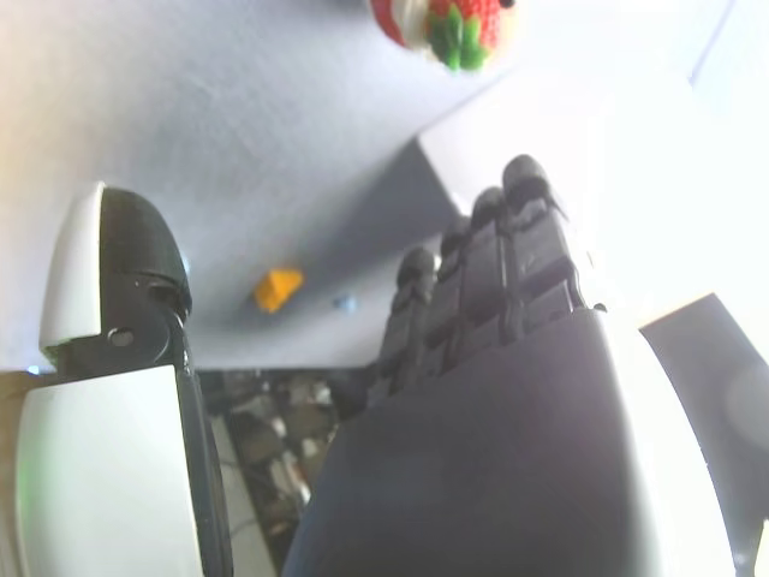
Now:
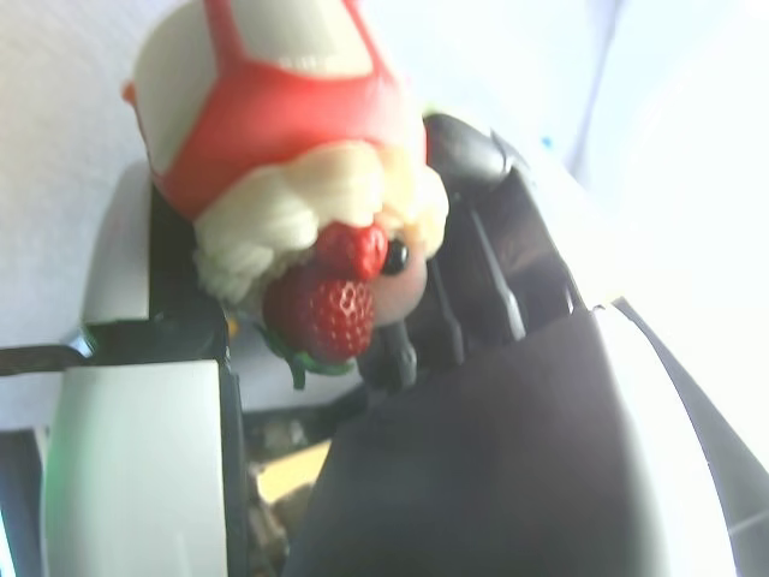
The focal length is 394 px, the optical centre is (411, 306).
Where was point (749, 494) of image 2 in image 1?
out of view
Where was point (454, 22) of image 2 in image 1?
out of view
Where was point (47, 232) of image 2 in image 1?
[136, 152]
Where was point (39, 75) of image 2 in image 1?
out of view
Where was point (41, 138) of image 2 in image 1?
[145, 30]
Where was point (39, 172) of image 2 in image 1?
[137, 75]
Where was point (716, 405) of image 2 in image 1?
out of view
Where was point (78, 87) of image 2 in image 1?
out of view
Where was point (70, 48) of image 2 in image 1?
out of view
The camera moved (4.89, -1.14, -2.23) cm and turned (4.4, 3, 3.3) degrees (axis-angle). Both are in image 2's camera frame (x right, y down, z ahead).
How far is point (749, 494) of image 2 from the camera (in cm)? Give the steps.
Match in image 1: out of view, so can't triangulate
Depth by eye ≈ 47.9 cm
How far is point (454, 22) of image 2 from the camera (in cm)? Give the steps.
Match in image 1: out of view, so can't triangulate
Depth by eye ≈ 22.7 cm
